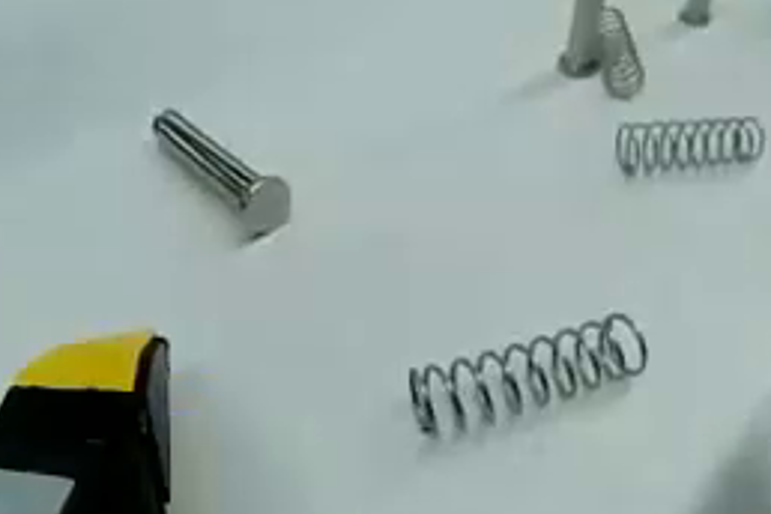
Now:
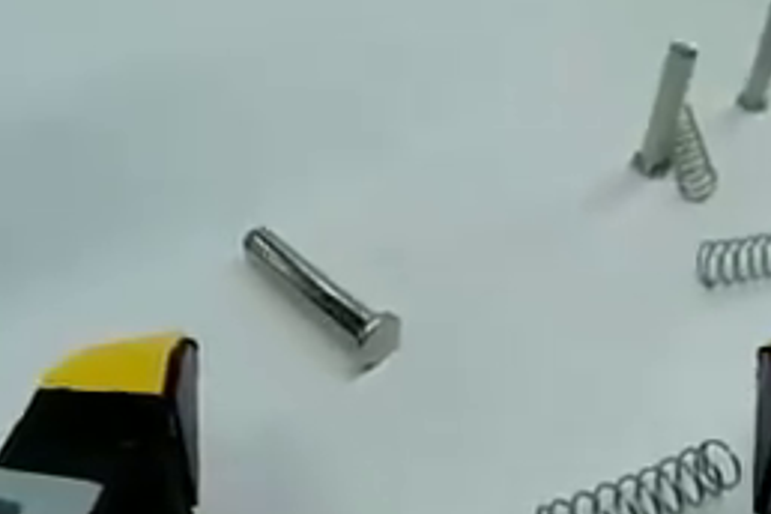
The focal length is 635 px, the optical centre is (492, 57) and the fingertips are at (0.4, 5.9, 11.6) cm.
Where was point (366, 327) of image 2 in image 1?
[251, 188]
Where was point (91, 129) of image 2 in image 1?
[39, 48]
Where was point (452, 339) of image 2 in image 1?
[351, 216]
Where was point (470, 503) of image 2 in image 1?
[349, 373]
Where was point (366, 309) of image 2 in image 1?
[254, 173]
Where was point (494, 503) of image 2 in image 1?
[371, 370]
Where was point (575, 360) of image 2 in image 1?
[474, 234]
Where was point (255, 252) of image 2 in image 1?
[163, 134]
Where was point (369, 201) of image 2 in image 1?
[285, 95]
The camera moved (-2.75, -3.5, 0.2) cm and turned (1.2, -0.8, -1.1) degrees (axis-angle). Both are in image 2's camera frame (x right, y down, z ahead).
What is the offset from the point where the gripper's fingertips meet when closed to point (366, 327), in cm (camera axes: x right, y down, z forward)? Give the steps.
Match in image 1: (251, 188)
Lens distortion: too large to triangulate
Estimated depth ≈ 16.1 cm
Right of the camera ≈ -3.5 cm
Down from the camera ≈ 7.4 cm
From the fingertips = (right, down, depth) − fingertips = (-3.5, 7.4, 16.1) − (0.4, 5.9, 11.6) = (-3.9, 1.5, 4.5) cm
Would closing now pinch that exact spot? no
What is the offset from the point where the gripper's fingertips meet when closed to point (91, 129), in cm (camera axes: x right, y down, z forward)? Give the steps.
Match in image 1: (39, 48)
Lens distortion: too large to triangulate
Estimated depth ≈ 23.8 cm
Right of the camera ≈ -17.7 cm
Down from the camera ≈ 3.2 cm
From the fingertips = (right, down, depth) − fingertips = (-17.7, 3.2, 23.8) − (0.4, 5.9, 11.6) = (-18.1, -2.7, 12.2) cm
Would closing now pinch that exact spot? no
